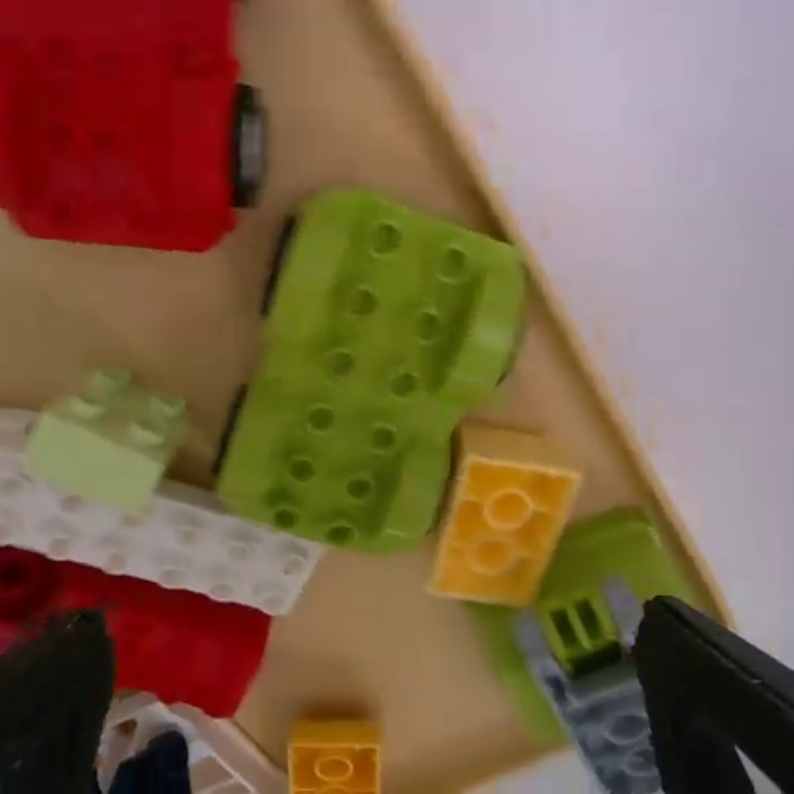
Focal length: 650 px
**How far should the hand move laterally to line up with the green car @ (359, 379)?**
Left by 3 mm

**how far from the tray @ (409, 657) are the gripper tips right now
a) 150 mm
b) 97 mm
c) 234 mm**
a)

**Please report the left/right offset of the yellow brick @ (503, 516) from the gripper.
a) right by 36 mm
b) left by 36 mm**
a)

